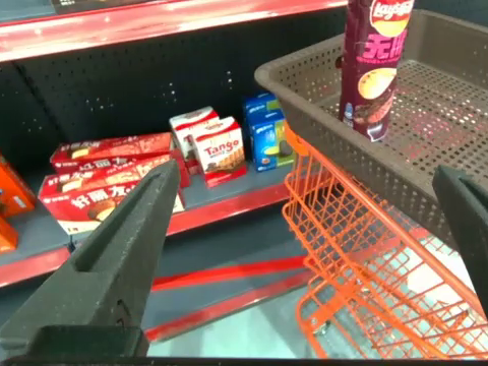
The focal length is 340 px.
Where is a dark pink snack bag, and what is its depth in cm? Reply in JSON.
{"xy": [378, 16], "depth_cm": 32.5}
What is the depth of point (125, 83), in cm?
69.5
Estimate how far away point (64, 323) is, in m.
0.06
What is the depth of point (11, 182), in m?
0.65
